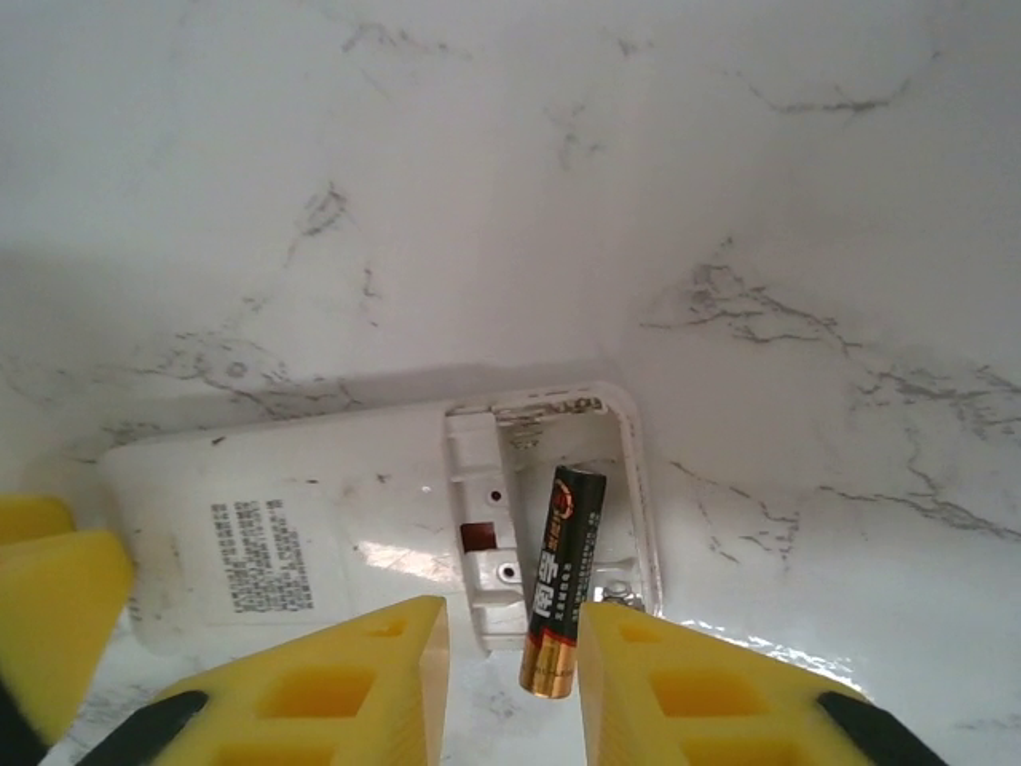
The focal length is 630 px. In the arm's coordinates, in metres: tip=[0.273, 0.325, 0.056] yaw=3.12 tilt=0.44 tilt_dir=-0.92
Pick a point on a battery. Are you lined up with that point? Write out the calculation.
Battery: pixel (559, 592)
Going straight down, the gripper lands at: (555, 566)
Gap right in the image: about 0.001 m
Gap up in the image: about -0.005 m
Image right, in the arm's axes = (cos(yaw), sin(yaw)) = (cos(3.12), sin(3.12)) = (-1.000, 0.022)
Image up, in the arm's axes = (-sin(yaw), cos(yaw)) = (-0.022, -1.000)
Move = gap right * image right + gap up * image up = 0.001 * (-1.000, 0.022) + (-0.005) * (-0.022, -1.000) = (-0.001, 0.005) m
Target = tip + move = (0.273, 0.325) + (-0.001, 0.005) = (0.272, 0.330) m
Distance to move = sqrt((-0.001)^2 + 0.005^2) = 0.005 m
Lined up (within 0.02 m)? 0.005 < 0.02, so yes
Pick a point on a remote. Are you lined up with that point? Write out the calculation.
Remote: pixel (305, 535)
Going straight down, the gripper lands at: (555, 566)
Gap right in the image: about -0.053 m
Gap up in the image: about 0.001 m
Image right, in the arm's axes = (cos(yaw), sin(yaw)) = (cos(3.12), sin(3.12)) = (-1.000, 0.022)
Image up, in the arm's axes = (-sin(yaw), cos(yaw)) = (-0.022, -1.000)
Move = gap right * image right + gap up * image up = -0.053 * (-1.000, 0.022) + 0.001 * (-0.022, -1.000) = (0.053, -0.002) m
Target = tip + move = (0.273, 0.325) + (0.053, -0.002) = (0.326, 0.323) m
Distance to move = sqrt(0.053^2 + (-0.002)^2) = 0.053 m
Lined up (within 0.02 m)? 0.053 >= 0.02, so no
